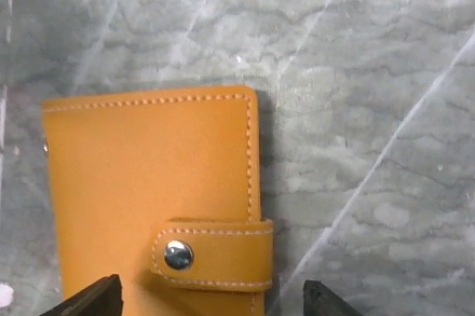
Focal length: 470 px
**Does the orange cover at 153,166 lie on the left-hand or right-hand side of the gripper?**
left

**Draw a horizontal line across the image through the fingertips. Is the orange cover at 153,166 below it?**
no

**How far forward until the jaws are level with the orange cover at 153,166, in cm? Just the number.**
3.1

